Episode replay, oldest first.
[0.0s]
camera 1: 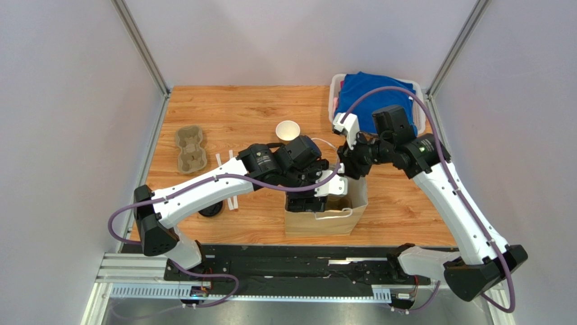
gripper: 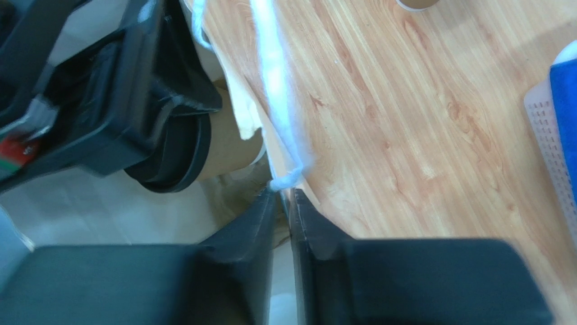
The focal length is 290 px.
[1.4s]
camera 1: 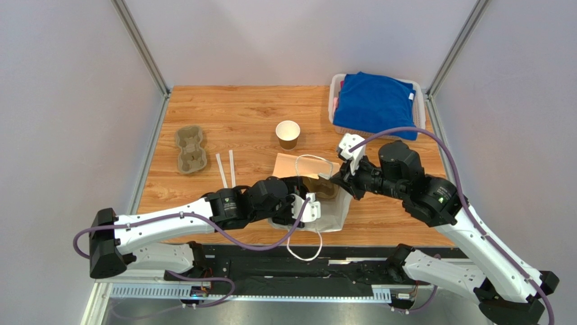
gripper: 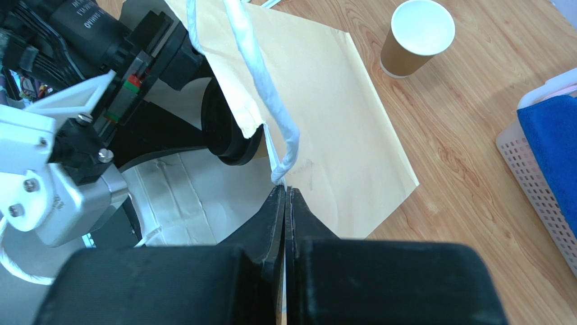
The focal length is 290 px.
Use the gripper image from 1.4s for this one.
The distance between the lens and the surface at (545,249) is 0.427 metres.
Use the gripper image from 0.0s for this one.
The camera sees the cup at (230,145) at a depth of 0.205 metres.
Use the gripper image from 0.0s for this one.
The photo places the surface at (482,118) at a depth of 0.384 metres.
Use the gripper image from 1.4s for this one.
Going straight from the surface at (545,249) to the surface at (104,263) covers 0.579 metres.
